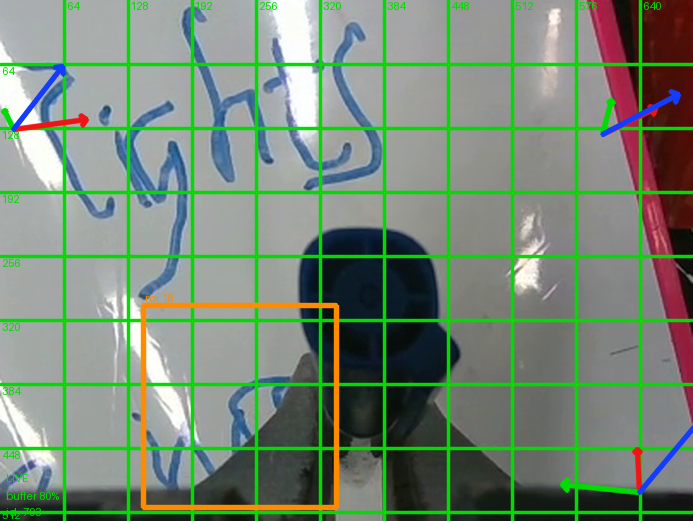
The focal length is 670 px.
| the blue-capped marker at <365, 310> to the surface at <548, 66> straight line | 14 centimetres |
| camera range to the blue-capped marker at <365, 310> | 7 centimetres |
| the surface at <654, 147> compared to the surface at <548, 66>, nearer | The surface at <548, 66> |
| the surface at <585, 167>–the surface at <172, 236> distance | 12 centimetres |
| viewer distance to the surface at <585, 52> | 18 centimetres |
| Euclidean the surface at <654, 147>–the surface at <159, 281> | 18 centimetres |
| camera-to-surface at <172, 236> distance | 20 centimetres |
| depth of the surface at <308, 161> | 19 centimetres |
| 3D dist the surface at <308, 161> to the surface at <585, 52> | 8 centimetres |
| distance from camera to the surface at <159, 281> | 20 centimetres |
